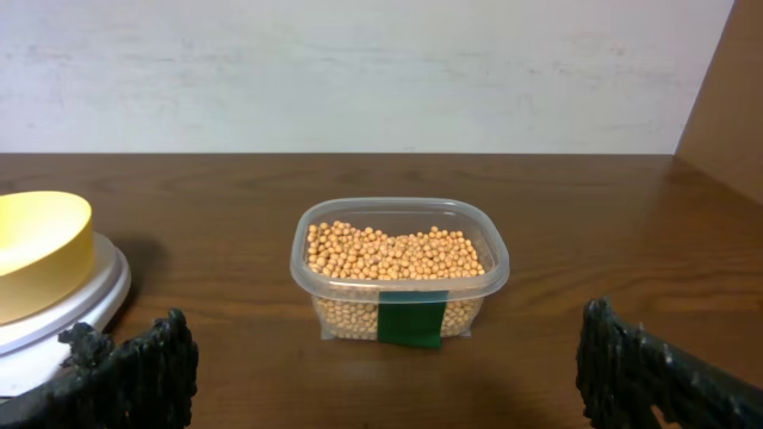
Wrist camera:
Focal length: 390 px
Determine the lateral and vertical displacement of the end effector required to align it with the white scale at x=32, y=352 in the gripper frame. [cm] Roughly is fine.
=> You'd move 23 centimeters to the left and 12 centimeters down.
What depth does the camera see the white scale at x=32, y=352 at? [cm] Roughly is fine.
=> Close to 26 centimeters.
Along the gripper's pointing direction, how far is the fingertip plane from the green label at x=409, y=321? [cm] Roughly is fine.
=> Close to 14 centimeters.
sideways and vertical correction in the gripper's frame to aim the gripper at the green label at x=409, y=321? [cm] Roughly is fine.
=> To center the green label at x=409, y=321 on the tool axis, the gripper moves 2 centimeters to the right and 11 centimeters down.
